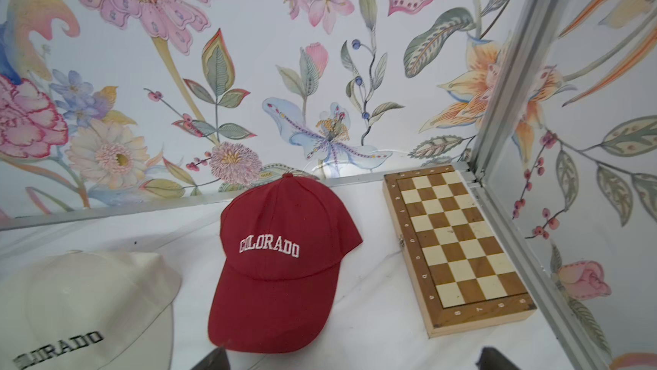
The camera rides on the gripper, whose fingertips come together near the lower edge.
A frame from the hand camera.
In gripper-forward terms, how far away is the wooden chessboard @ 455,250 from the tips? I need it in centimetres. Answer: About 22.3 centimetres
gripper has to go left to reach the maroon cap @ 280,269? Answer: Yes
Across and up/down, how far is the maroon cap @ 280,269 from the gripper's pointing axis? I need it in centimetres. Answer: 9.1 centimetres to the left, 10.3 centimetres down
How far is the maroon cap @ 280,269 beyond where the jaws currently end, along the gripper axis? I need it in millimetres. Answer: About 191 millimetres
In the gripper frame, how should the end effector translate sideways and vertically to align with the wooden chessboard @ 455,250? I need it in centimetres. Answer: 13.2 centimetres to the right, 9.6 centimetres down
